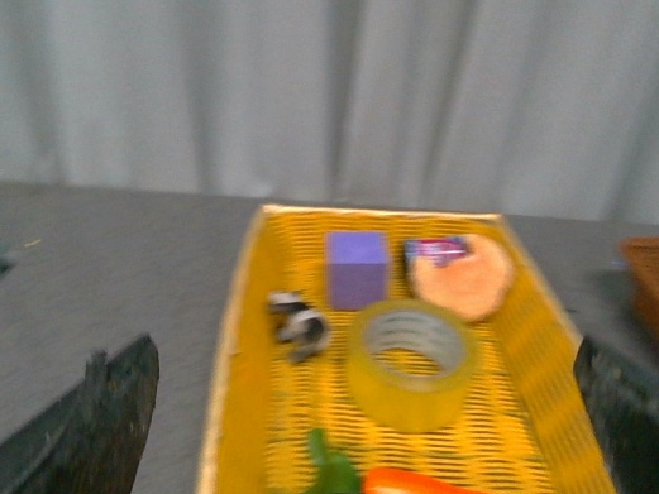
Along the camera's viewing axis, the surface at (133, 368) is 85 millimetres out.
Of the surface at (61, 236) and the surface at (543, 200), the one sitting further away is the surface at (543, 200).
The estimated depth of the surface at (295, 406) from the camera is 418 millimetres.
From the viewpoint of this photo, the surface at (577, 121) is 670 millimetres away.
